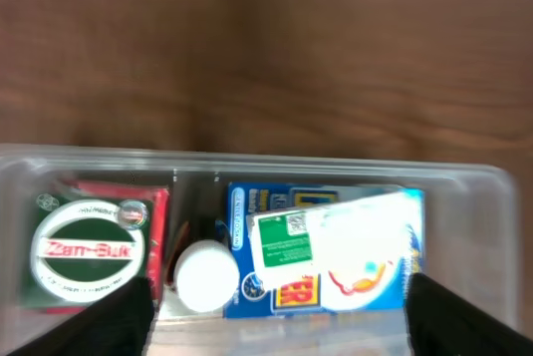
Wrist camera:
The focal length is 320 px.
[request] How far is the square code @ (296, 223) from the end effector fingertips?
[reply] 12.7 cm
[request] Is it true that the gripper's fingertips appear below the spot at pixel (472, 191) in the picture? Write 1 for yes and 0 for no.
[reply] 1
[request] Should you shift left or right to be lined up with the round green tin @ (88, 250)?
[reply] left
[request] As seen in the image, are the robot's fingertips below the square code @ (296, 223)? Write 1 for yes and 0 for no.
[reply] 1
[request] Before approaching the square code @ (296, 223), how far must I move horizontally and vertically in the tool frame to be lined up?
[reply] right 1.7 cm, down 5.4 cm
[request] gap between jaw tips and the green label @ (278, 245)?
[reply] 12.4 cm
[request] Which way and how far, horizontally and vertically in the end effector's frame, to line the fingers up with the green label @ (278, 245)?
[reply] right 0.5 cm, down 6.6 cm
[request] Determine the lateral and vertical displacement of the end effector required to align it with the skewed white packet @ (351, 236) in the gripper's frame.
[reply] right 5.7 cm, down 6.8 cm
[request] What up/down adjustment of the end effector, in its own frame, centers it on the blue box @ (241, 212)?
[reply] down 5.7 cm
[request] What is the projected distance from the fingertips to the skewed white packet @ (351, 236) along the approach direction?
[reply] 11.9 cm
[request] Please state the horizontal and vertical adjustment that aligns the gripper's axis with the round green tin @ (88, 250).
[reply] left 10.3 cm, down 4.5 cm
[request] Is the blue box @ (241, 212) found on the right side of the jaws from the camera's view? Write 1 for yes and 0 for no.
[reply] 0
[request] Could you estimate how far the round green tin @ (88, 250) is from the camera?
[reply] 18.1 cm
